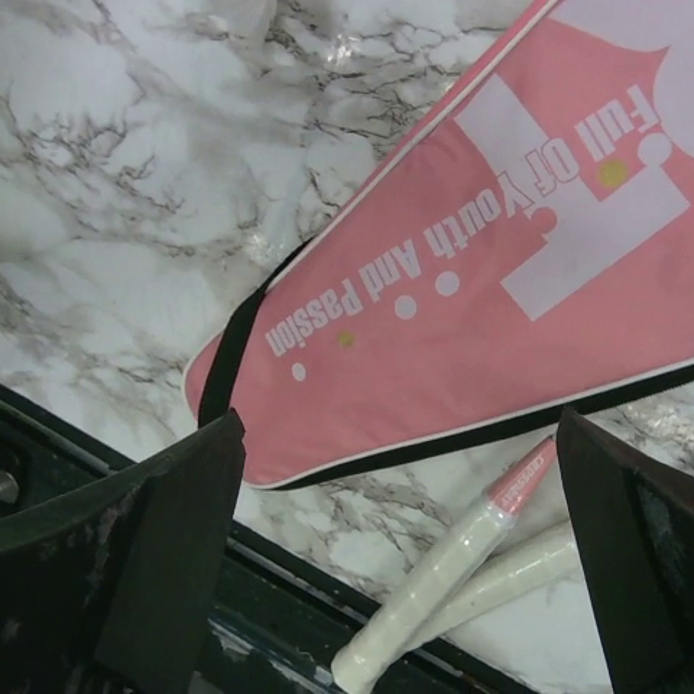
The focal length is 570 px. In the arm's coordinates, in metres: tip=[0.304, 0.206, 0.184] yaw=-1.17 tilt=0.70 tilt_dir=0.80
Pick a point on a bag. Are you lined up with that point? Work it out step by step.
Bag: pixel (638, 195)
Spot straight below the gripper: (494, 329)
Gap right in the image ≈ 0.060 m
Gap up in the image ≈ 0.060 m
Image right, in the arm's axes = (cos(yaw), sin(yaw)) = (cos(-1.17), sin(-1.17)) = (0.390, -0.921)
Image up, in the arm's axes = (-sin(yaw), cos(yaw)) = (0.921, 0.390)
Move = gap right * image right + gap up * image up = 0.060 * (0.390, -0.921) + 0.060 * (0.921, 0.390) = (0.079, -0.032) m
Target = tip + move = (0.304, 0.206) + (0.079, -0.032) = (0.383, 0.174) m
Length of the move = sqrt(0.079^2 + (-0.032)^2) = 0.085 m
Lined up (within 0.02 m)? 0.085 >= 0.02, so no
